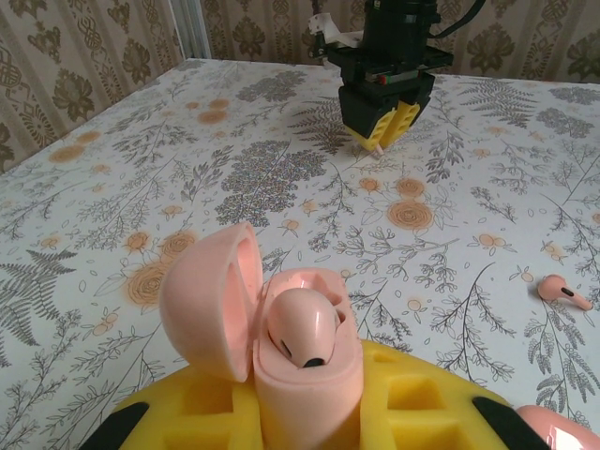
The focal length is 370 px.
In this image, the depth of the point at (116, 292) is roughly 0.277 m.
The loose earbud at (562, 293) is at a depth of 0.241 m.
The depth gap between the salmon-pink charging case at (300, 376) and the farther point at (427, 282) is 0.208 m.
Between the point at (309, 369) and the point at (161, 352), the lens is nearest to the point at (309, 369).
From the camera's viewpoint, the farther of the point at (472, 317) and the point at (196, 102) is the point at (196, 102).
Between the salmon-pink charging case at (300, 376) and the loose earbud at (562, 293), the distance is 0.251 m.
